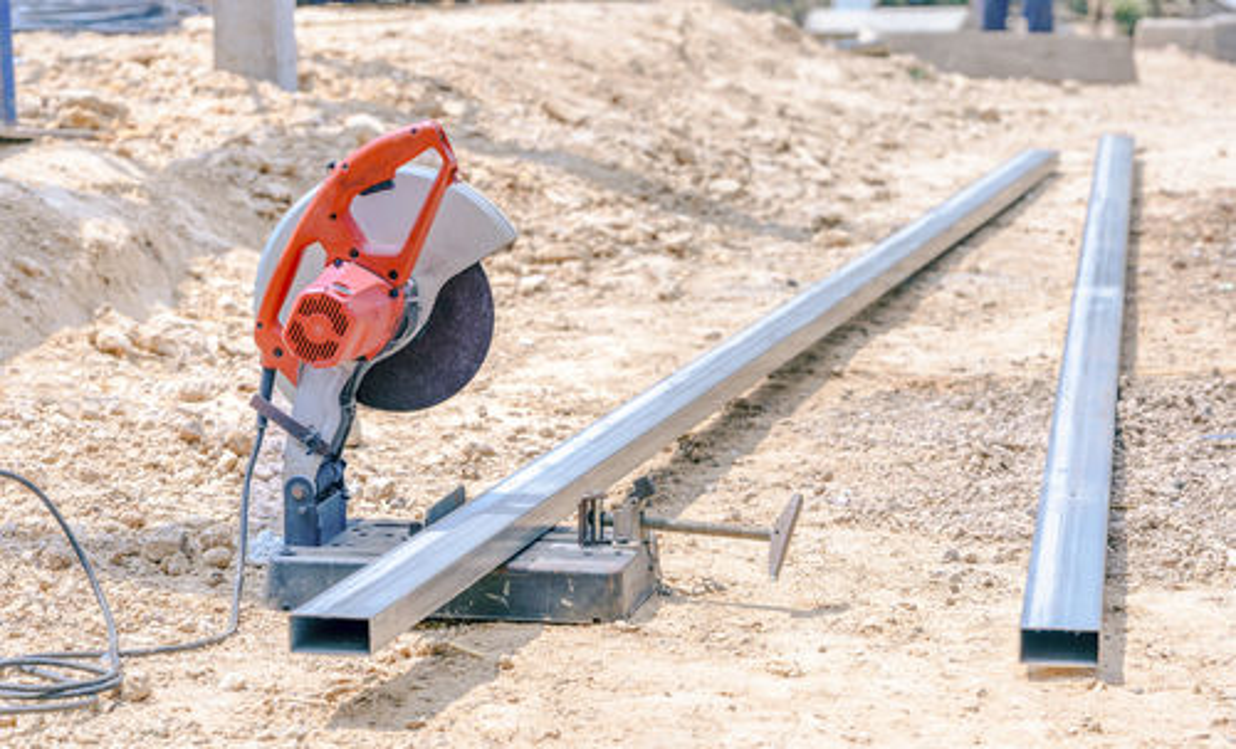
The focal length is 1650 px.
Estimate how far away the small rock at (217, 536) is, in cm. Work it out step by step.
Endpoints: (195, 536), (235, 536)
Real span ≈ 10.8 cm
Apparent span = 235 − 195 = 40 px
Distance = focal length × real span ÷ apparent span = 1650 × 10.8 ÷ 40 = 445.5 cm
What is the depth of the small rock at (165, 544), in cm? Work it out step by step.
Endpoints: (142, 549), (188, 539)
Real span ≈ 12.8 cm
Apparent span = √((188 − 142)² + (549 − 539)²) = 47 px
Distance = focal length × real span ÷ apparent span = 1650 × 12.8 ÷ 47 = 449.4 cm
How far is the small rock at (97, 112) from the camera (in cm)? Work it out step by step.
Endpoints: (57, 109), (128, 116)
Real span ≈ 37.0 cm
Apparent span = √((128 − 57)² + (116 − 109)²) = 71 px
Distance = focal length × real span ÷ apparent span = 1650 × 37.0 ÷ 71 = 859.9 cm
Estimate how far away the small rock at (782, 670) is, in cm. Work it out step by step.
Endpoints: (765, 666), (803, 672)
Real span ≈ 8.8 cm
Apparent span = √((803 − 765)² + (672 − 666)²) = 38 px
Distance = focal length × real span ÷ apparent span = 1650 × 8.8 ÷ 38 = 382.1 cm
